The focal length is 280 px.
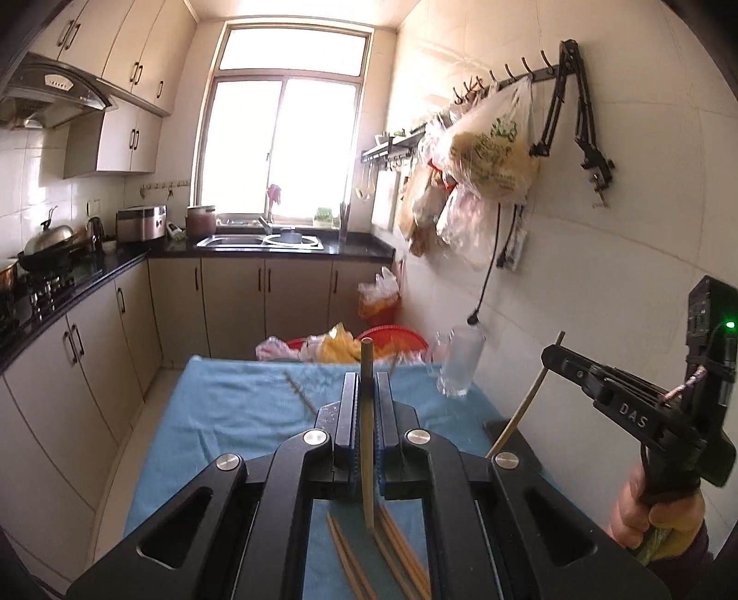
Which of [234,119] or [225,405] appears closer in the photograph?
[225,405]

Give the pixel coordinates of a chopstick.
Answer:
(368, 443)

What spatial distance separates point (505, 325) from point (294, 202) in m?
1.721

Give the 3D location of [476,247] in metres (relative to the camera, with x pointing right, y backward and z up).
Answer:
(0.322, -0.781, 0.178)

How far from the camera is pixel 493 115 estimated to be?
51.9cm

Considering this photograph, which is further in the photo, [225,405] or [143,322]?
[143,322]

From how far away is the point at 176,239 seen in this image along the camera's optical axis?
1511 mm

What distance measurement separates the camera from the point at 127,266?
1.029m

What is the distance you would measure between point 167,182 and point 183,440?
196.0 cm

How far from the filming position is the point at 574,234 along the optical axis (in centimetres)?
49.3

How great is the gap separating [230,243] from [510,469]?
5.703ft

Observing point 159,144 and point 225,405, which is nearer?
point 225,405

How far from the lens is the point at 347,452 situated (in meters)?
0.074

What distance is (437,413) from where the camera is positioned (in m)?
0.566

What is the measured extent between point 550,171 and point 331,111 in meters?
1.779

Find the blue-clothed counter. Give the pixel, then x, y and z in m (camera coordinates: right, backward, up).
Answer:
(222, 416), at (-0.273, -0.456, -0.204)

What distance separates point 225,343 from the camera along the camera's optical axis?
156.1 cm

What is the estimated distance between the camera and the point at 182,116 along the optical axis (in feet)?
4.450

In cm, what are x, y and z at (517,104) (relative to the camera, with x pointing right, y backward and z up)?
(38.5, -51.2, 52.1)
